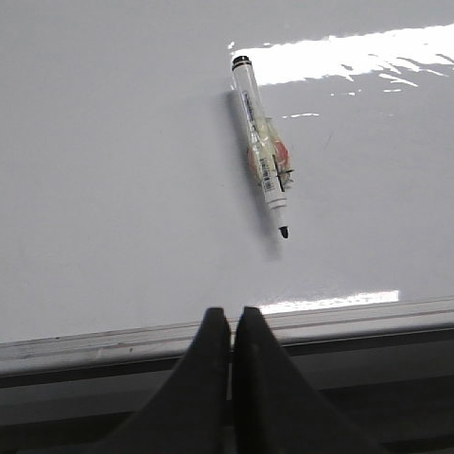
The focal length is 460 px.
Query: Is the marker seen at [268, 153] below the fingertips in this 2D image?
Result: No.
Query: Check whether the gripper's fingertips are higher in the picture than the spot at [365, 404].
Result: Yes.
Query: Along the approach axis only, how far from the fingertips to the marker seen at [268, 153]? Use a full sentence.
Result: The marker seen at [268, 153] lies ahead of the gripper tips, along the gripper axis, by 21.8 centimeters.
